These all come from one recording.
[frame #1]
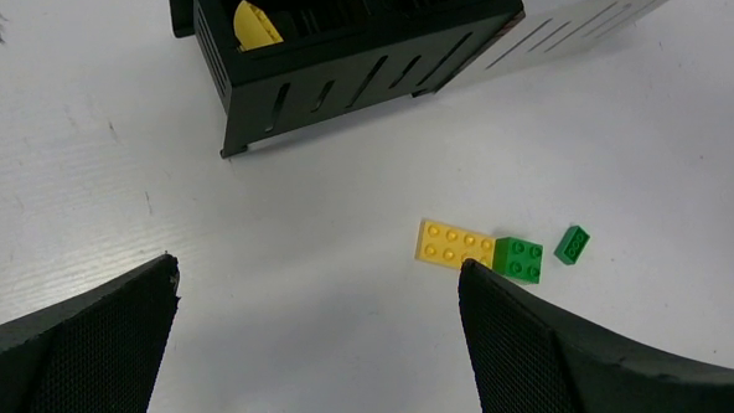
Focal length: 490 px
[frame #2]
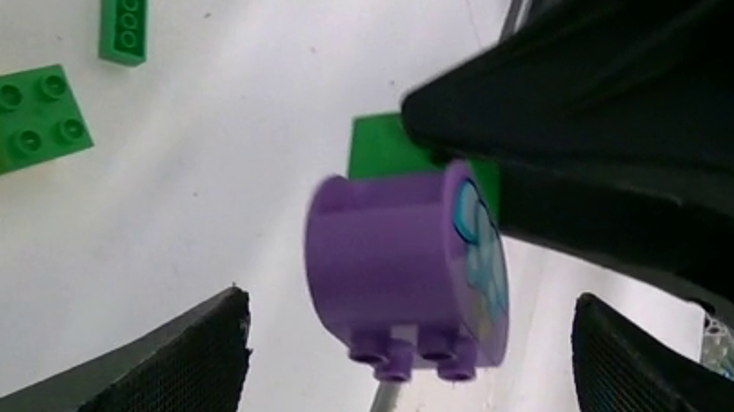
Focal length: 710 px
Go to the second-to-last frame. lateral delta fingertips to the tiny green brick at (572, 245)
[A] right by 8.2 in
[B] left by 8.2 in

A

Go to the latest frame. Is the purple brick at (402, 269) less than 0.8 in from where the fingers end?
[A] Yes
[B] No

A

